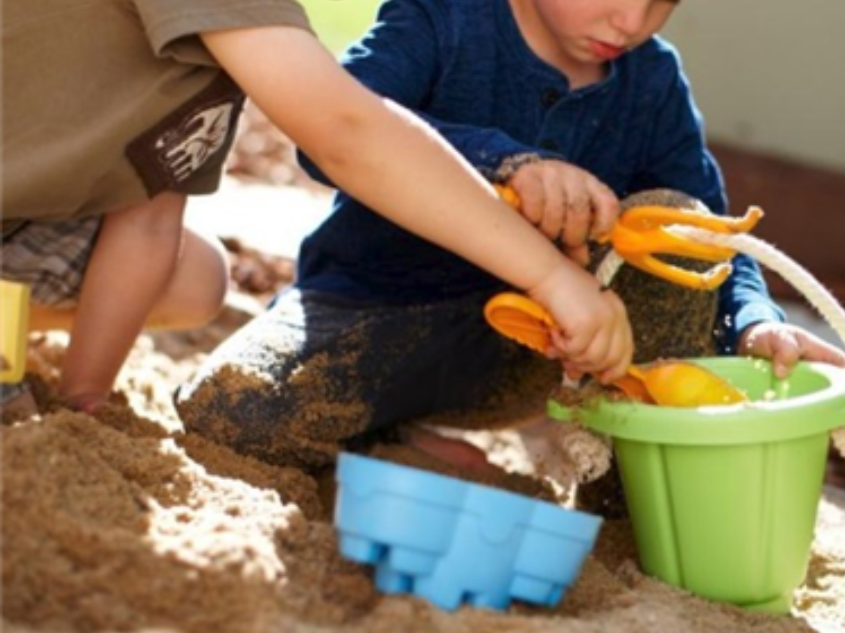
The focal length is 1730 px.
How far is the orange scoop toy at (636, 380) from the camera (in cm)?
227.5
